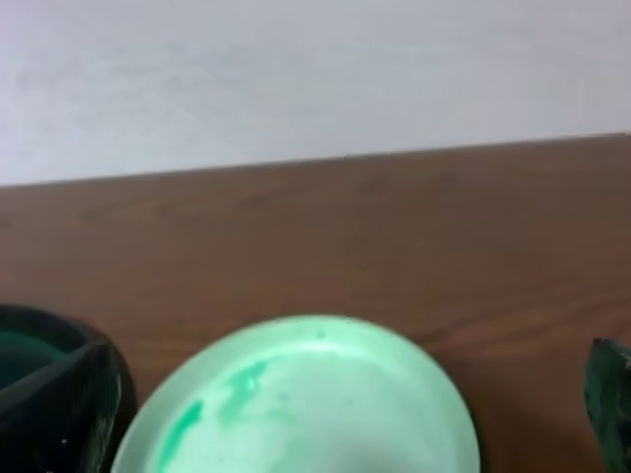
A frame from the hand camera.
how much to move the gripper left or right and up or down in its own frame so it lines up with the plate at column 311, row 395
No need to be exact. 2 cm left, 16 cm down
